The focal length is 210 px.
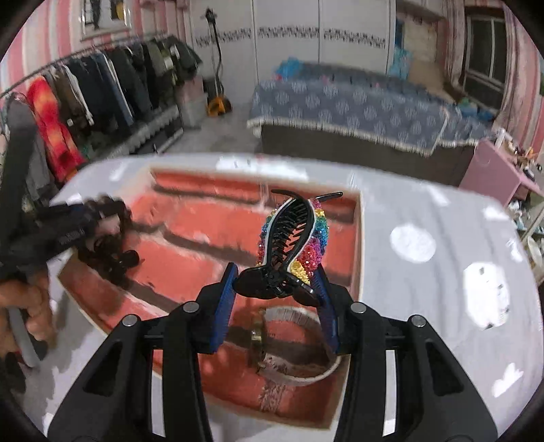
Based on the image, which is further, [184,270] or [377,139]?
[377,139]

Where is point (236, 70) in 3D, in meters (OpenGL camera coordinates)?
(-0.532, 2.202, -2.590)

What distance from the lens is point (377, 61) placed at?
2088 mm

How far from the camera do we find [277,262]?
0.106 metres

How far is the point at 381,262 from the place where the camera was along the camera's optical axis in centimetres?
19.6

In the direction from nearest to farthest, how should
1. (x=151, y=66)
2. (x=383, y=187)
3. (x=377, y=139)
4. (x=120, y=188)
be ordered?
(x=383, y=187)
(x=120, y=188)
(x=377, y=139)
(x=151, y=66)

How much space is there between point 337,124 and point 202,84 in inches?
89.32

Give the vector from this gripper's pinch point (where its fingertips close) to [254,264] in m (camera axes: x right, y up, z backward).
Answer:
(-0.019, -0.012, -0.076)

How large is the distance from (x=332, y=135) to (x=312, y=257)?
1.246 meters

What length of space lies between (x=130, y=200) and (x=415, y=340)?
360mm

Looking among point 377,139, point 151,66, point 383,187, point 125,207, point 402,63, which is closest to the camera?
point 125,207

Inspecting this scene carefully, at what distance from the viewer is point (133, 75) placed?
3.555ft

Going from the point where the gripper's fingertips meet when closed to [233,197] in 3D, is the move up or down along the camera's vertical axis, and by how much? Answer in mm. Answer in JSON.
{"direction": "up", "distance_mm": 62}

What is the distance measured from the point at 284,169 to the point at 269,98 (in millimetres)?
996

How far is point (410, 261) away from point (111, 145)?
6.755 ft

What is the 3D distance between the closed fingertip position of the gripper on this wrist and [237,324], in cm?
7.3

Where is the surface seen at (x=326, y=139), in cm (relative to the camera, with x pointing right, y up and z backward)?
(34.0, 47.5, -121.2)

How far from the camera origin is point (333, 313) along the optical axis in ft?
0.229

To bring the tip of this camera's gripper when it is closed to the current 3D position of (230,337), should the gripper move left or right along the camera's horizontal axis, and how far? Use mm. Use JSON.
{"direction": "left", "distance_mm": 36}

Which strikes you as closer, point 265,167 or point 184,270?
point 184,270

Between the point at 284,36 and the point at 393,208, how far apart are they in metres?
3.131

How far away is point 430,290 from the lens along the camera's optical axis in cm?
16.1

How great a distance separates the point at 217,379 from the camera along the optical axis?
0.126m

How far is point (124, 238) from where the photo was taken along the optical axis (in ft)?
0.748

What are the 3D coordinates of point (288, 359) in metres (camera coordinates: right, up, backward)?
(0.014, -0.115, -0.139)

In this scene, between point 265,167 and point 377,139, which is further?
point 377,139

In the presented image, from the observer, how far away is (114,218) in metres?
0.181
